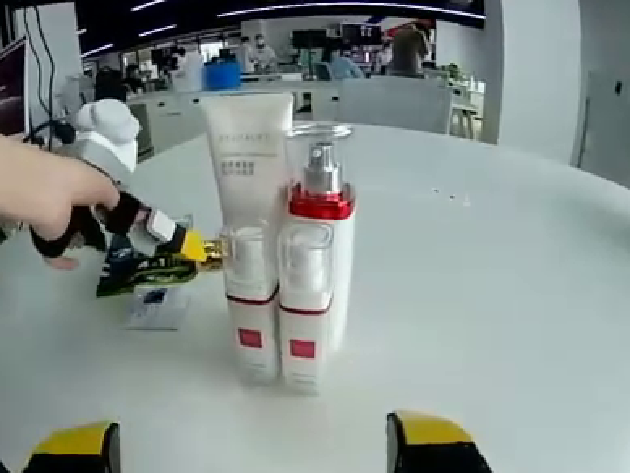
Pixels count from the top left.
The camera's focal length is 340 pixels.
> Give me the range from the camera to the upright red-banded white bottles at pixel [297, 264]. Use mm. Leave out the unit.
172
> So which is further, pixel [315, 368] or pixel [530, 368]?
pixel [530, 368]
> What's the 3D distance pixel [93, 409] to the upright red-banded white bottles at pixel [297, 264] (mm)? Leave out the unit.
188
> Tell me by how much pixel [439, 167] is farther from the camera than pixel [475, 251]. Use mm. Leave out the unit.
293
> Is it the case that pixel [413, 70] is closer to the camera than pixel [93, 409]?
Nope.
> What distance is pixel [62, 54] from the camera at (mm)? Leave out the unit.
2866
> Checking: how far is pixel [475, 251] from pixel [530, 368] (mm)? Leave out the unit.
184
